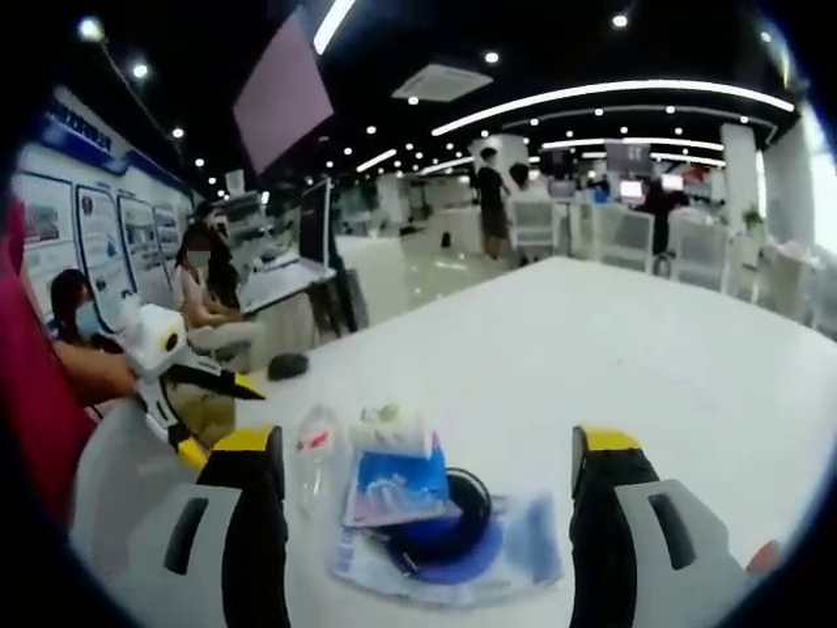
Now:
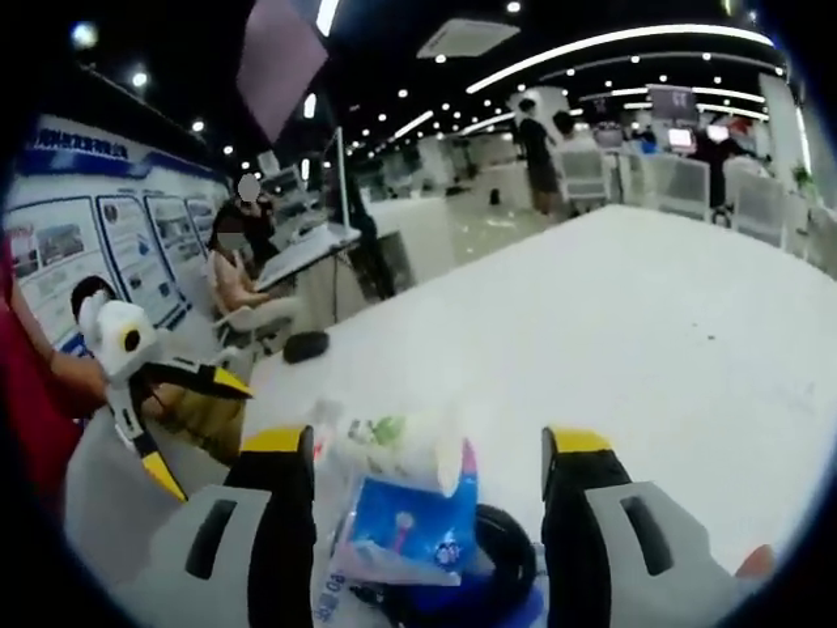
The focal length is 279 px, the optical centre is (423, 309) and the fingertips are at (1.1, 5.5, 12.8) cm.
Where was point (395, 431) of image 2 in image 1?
[394, 413]
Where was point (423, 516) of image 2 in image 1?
[411, 475]
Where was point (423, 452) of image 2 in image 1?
[414, 424]
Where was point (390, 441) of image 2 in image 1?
[391, 420]
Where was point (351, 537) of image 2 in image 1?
[358, 497]
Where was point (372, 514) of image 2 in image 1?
[374, 477]
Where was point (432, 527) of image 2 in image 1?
[418, 481]
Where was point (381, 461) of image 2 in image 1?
[385, 433]
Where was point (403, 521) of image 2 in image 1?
[398, 479]
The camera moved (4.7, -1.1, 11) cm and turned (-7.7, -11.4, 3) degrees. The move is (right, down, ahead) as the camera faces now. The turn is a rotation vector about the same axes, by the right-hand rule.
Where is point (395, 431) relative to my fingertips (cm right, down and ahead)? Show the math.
Same point in image 1: (394, 413)
Lens distortion: small
Corrected for the turn = (394, 413) rotated by (7.7, 11.4, -3) degrees = (454, 372)
Shift in x = 454 - 395 = 59 px
Pixels from centre = 454 - 423 = 31 px
Depth = (focal length * move right - pixels from centre * move ahead) / shift = (279 * 4.7 - 31 * 11) / 59 = (1311.3 - 341) / 59 = 970.3 / 59 = 16.4 cm
Right of the camera ~ -1.8 cm
Down from the camera ~ 7.7 cm
From the fingertips = (right, down, depth) - fingertips = (-1.8, 7.7, 16.4) - (1.1, 5.5, 12.8) = (-2.9, 2.2, 3.6) cm
Between the fingers? no
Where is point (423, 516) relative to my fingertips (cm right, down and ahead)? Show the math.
Same point in image 1: (411, 475)
Lens distortion: too large to triangulate
Estimated depth ~ 15.5 cm
Right of the camera ~ -0.1 cm
Down from the camera ~ 14.3 cm
From the fingertips = (right, down, depth) - fingertips = (-0.1, 14.3, 15.5) - (1.1, 5.5, 12.8) = (-1.2, 8.8, 2.7) cm
Between the fingers? no
